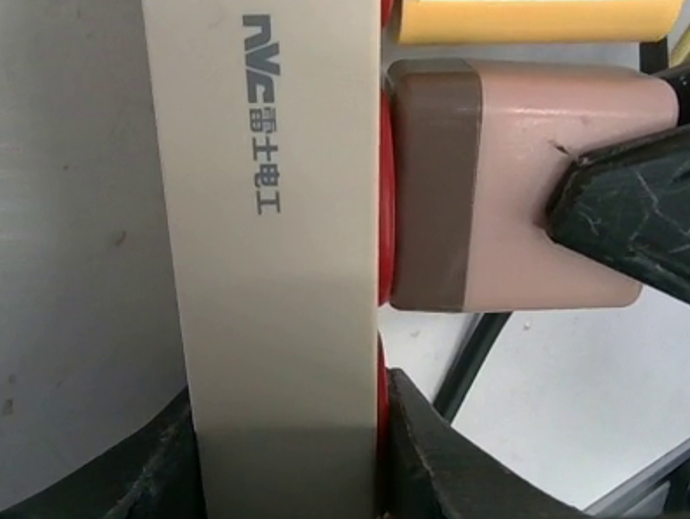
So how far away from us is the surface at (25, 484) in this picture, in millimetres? approx. 131 mm
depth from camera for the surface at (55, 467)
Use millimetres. approx. 134 mm
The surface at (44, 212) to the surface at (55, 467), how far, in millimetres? approx. 52 mm
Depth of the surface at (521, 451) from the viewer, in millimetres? approx. 260 mm
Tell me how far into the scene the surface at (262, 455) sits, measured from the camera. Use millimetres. approx. 104 mm
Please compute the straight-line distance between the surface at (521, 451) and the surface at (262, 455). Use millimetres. approx. 181 mm
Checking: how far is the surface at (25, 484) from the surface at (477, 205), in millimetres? approx. 101 mm
